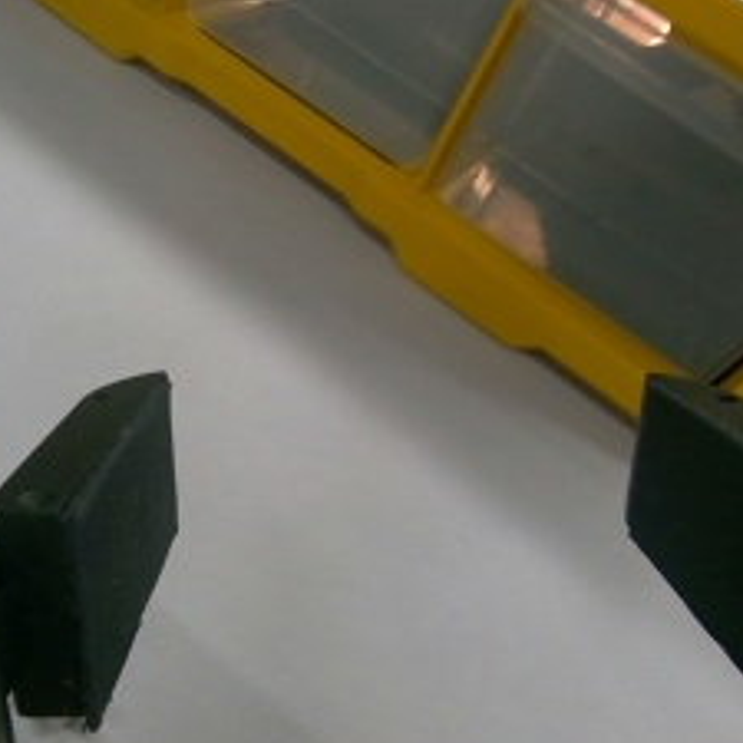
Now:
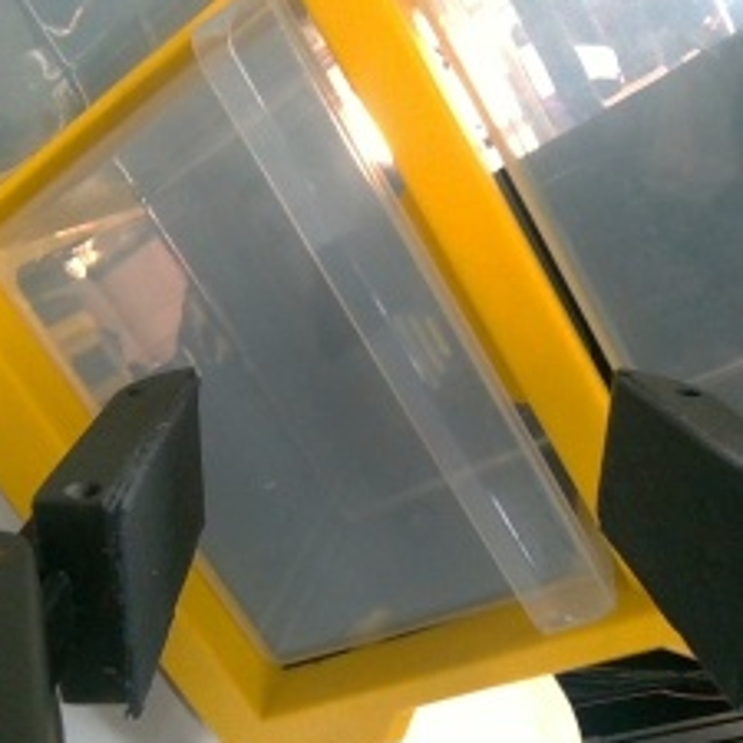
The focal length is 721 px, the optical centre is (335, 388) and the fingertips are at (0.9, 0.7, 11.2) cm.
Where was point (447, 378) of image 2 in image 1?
[737, 112]
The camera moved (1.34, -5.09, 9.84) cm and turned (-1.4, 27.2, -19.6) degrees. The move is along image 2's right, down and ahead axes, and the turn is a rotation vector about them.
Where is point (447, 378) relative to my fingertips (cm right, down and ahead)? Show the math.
Match in image 1: (737, 112)
Lens distortion: small
Without the rotation = (737, 112) rotated by (1.4, -27.2, 19.6) degrees = (426, 211)
Disparity in y = 211 − 378 = -167 px
Pixels from centre = 211 − 388 = -177 px
Depth = (focal length × move down − pixels from centre × move ahead) / disparity = (721 × (-5.09) − (-177) × 9.84) / (-167) = (-3669.89 − (-1741.68)) / (-167) = -1928.21 / (-167) = 11.5 cm
Right of the camera = (x − centre x) × depth / focal length = (447 − 335) × 11.5 / 721 = 1.8 cm
Down from the camera = (y − centre y) × depth / focal length = (378 − 388) × 11.5 / 721 = -0.2 cm
From the fingertips = (right, down, depth) − fingertips = (1.8, -0.2, 11.5) − (0.9, 0.7, 11.2) = (0.9, -0.9, 0.3) cm
Would closing now pinch that exact spot? maybe
